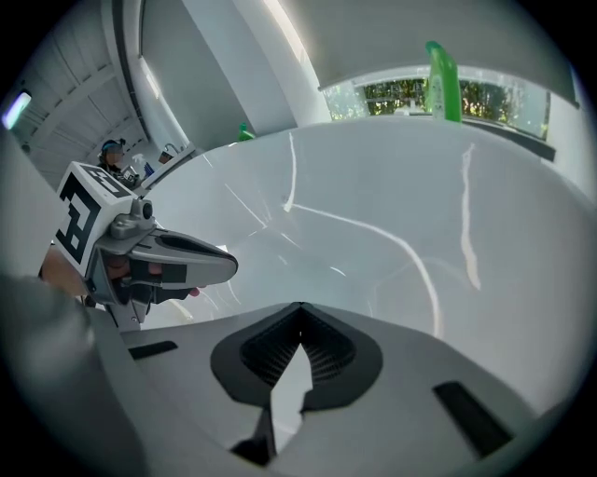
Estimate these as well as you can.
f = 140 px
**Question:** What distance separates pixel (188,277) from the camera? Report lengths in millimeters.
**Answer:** Pixel (188,277) sits about 106 millimeters away.

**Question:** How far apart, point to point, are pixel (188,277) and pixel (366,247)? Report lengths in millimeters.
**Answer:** I'd say 342 millimeters.

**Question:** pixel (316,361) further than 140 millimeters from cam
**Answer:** no

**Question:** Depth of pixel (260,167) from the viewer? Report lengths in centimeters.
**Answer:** Estimated at 46.3 centimeters.

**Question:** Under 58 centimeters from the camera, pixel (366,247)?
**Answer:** yes

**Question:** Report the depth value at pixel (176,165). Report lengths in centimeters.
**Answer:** Somewhere near 79.5 centimeters.

